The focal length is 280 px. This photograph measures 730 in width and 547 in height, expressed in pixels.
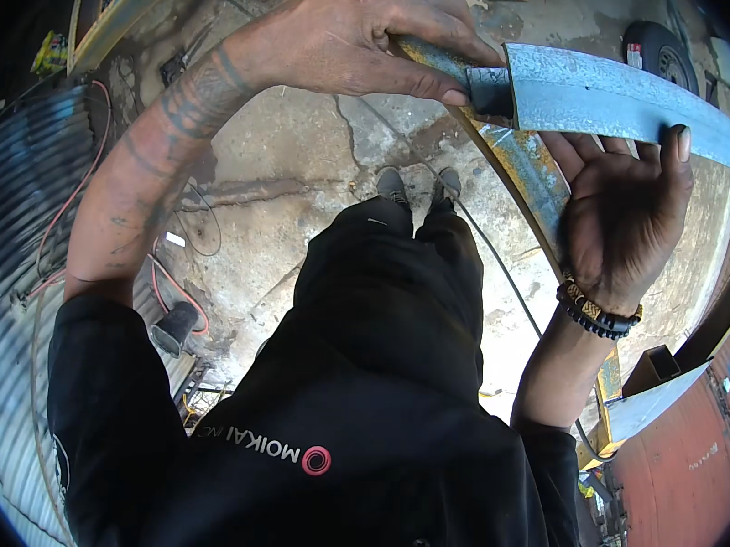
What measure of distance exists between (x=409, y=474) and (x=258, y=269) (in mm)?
1377

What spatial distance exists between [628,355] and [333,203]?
2.347 m

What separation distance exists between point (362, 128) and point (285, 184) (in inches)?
16.01

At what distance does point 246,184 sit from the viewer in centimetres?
115.5

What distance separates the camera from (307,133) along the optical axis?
1002 millimetres

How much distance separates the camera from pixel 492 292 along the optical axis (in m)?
1.327

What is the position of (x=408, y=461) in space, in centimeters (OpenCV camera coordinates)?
(2.9, 12.6, 15.6)

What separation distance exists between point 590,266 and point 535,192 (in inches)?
2.56

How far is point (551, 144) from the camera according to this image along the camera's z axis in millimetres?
143

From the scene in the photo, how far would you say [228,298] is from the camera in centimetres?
150.9

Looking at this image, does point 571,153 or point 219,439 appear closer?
point 219,439

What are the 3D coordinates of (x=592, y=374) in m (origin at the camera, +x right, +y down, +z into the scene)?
(0.207, 0.090, 0.180)

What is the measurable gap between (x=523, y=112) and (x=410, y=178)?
1059 millimetres

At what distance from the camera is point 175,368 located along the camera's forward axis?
5.223 ft

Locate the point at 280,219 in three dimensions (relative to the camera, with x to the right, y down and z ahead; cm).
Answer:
(-38.7, -24.7, 122.9)

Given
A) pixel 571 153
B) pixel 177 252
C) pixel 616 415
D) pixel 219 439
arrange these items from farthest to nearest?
pixel 177 252 → pixel 616 415 → pixel 571 153 → pixel 219 439

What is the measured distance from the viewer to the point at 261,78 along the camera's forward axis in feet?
0.376

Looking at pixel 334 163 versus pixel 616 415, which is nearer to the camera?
pixel 616 415

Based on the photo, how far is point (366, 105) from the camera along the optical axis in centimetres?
91.5

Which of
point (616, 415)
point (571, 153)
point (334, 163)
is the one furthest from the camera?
point (334, 163)

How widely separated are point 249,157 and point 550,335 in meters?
1.233

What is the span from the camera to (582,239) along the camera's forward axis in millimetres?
147
